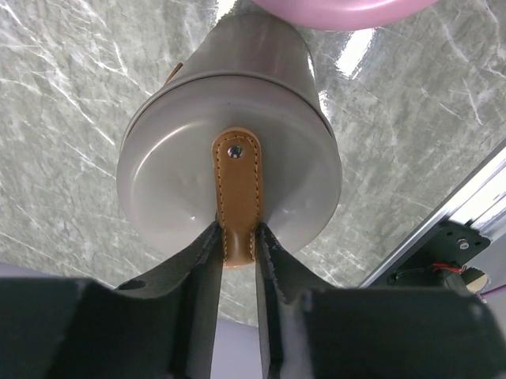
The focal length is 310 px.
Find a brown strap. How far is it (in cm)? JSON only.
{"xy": [236, 146], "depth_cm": 12.0}
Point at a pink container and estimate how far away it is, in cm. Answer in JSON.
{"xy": [327, 15], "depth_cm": 10.3}
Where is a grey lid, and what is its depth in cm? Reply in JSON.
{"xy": [166, 179], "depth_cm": 13.8}
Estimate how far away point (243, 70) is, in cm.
13.1
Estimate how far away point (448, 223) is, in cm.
36.0
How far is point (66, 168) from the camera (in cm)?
36.5
